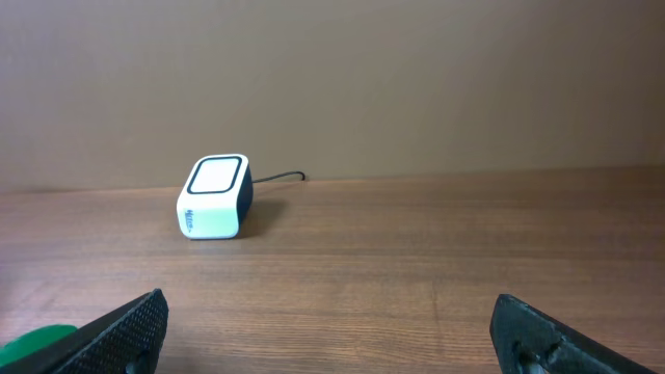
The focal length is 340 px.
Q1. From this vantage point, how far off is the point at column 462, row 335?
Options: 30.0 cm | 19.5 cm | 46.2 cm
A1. 30.0 cm

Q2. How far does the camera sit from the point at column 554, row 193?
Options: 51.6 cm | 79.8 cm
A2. 51.6 cm

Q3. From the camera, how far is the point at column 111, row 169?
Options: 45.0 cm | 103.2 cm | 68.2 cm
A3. 68.2 cm

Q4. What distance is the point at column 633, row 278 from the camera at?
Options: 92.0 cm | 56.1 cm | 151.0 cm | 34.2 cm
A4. 34.2 cm

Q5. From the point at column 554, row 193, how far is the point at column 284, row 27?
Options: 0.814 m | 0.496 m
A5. 0.496 m

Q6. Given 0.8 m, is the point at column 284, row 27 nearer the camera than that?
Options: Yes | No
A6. Yes

